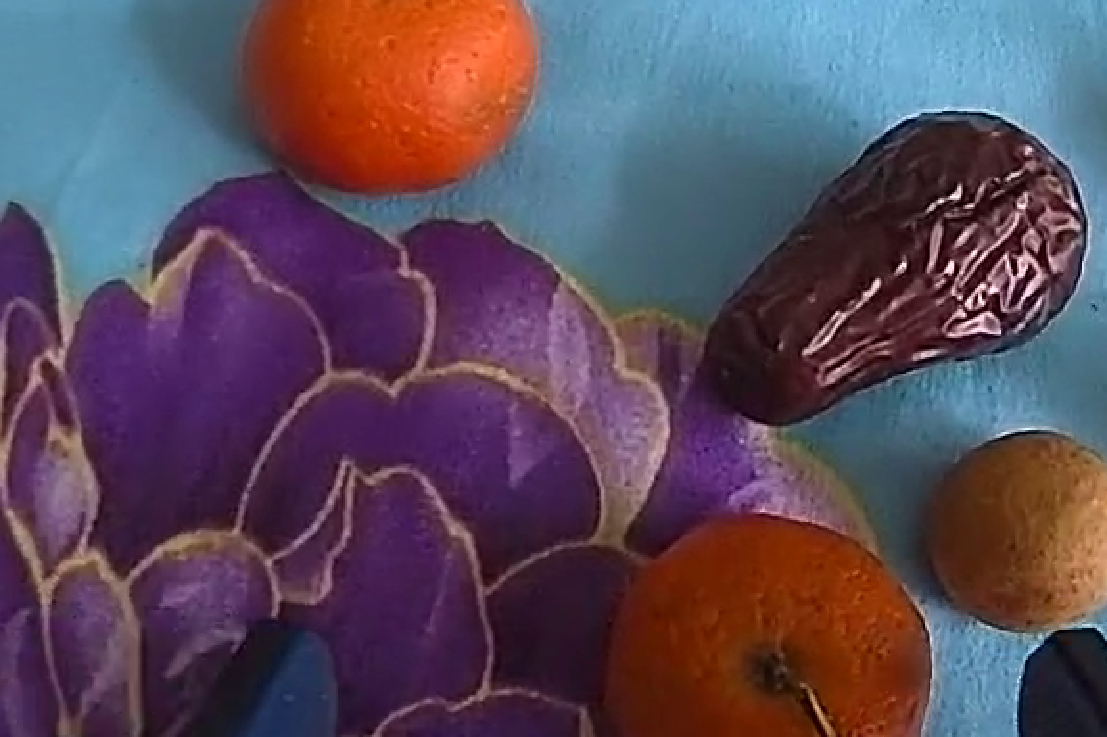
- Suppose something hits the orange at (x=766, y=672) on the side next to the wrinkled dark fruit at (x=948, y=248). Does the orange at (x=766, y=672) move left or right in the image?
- Left
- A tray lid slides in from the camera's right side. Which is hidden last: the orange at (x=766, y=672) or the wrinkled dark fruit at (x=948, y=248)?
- The orange
